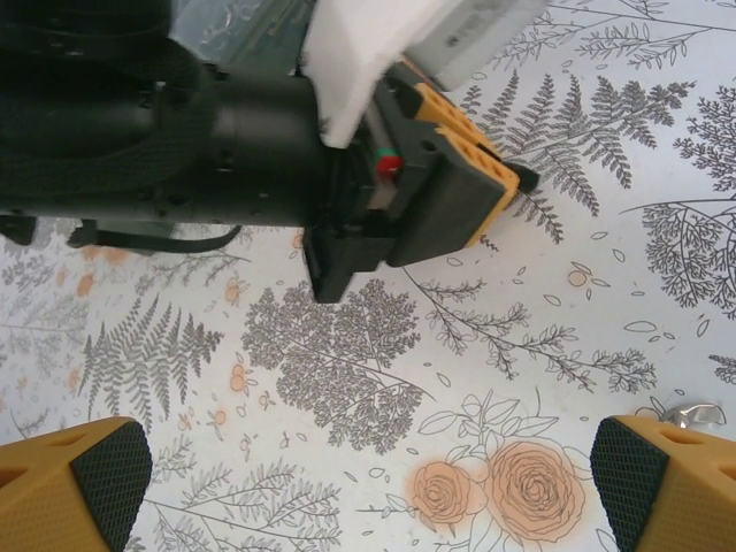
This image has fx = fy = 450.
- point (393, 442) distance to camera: 0.22 m
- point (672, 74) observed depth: 0.20 m
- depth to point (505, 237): 0.22 m
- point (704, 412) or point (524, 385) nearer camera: Point (704, 412)
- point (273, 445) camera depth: 0.26 m
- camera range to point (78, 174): 0.13 m
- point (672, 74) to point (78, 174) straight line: 0.24 m
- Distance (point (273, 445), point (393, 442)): 0.08 m
